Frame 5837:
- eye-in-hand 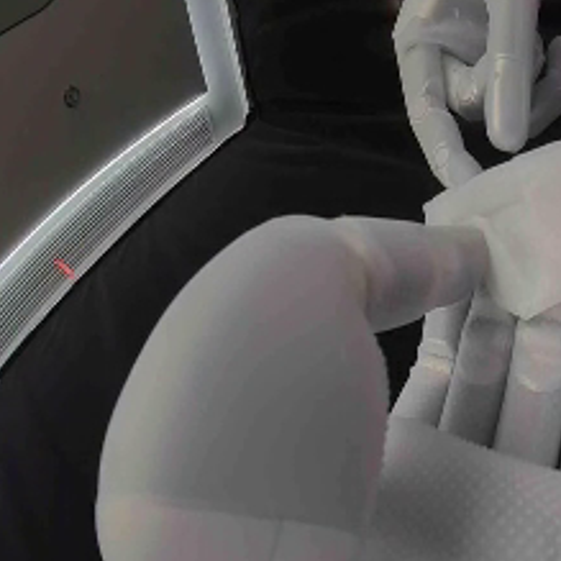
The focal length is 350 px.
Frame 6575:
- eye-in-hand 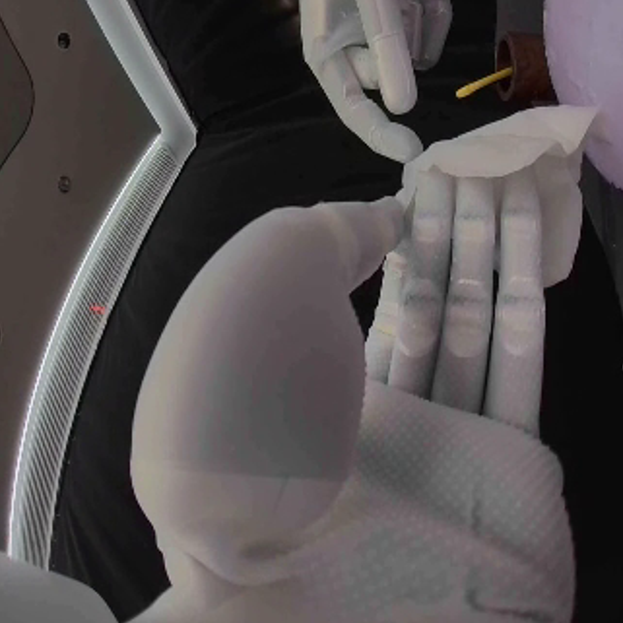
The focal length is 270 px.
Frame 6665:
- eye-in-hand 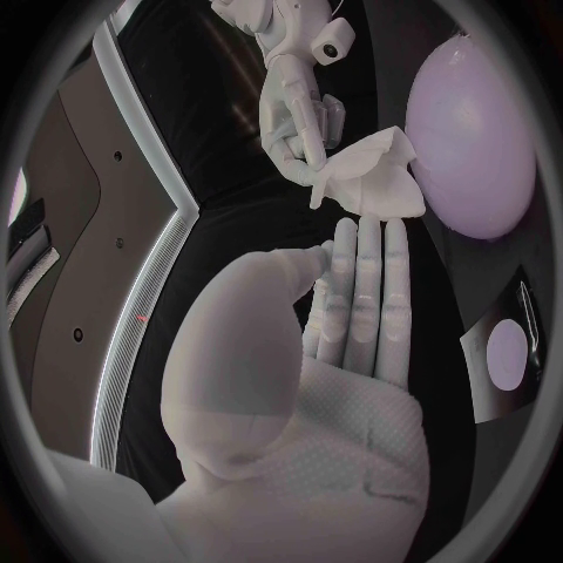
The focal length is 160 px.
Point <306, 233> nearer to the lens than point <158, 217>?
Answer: yes
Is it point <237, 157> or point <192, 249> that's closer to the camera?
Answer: point <237, 157>
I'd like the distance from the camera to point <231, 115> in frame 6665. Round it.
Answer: about 0.8 metres
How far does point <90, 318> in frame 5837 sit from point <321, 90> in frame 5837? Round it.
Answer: about 1.1 metres
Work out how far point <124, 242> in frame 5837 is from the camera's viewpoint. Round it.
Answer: about 1.4 metres
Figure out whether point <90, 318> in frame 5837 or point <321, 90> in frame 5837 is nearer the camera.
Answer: point <90, 318> in frame 5837
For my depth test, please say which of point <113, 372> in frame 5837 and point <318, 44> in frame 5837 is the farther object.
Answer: point <318, 44> in frame 5837
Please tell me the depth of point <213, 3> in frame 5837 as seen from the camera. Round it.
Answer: about 1.4 metres
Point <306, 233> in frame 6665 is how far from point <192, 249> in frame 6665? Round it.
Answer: about 1.0 metres
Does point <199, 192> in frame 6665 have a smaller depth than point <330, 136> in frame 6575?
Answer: no
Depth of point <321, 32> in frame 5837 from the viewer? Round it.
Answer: about 1.2 metres
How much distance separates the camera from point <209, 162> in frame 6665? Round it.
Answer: about 1.1 metres
